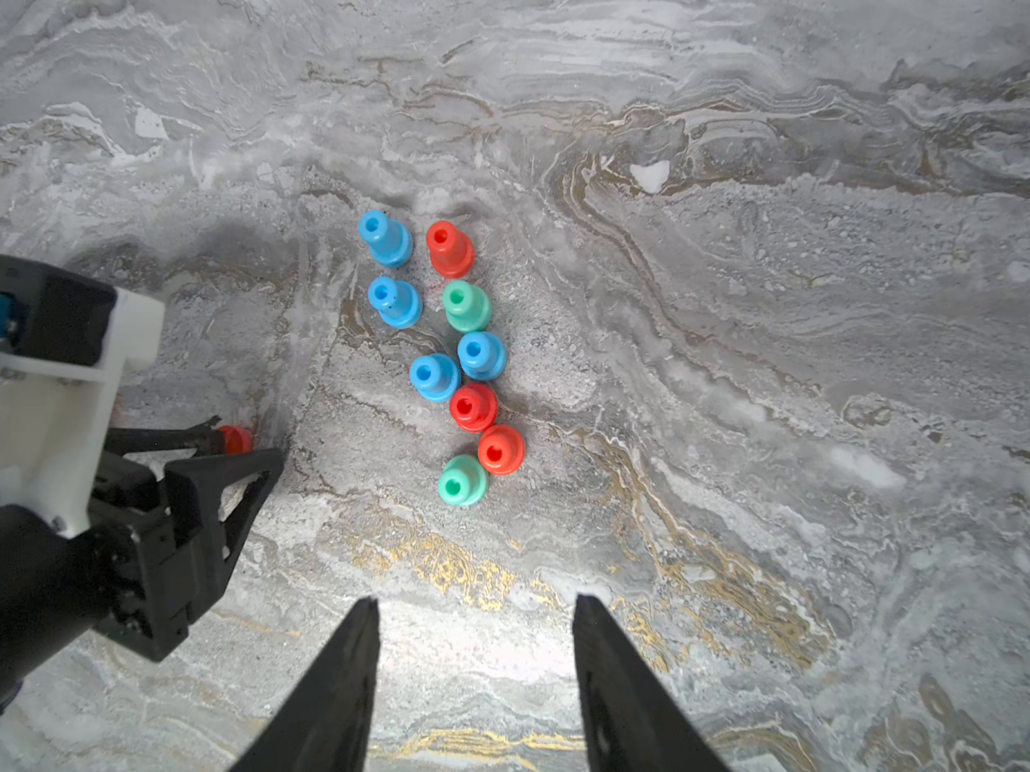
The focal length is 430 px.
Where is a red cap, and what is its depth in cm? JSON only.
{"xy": [449, 245], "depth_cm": 23.3}
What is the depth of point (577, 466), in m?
0.243
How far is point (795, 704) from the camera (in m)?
0.213
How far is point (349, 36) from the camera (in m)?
0.297
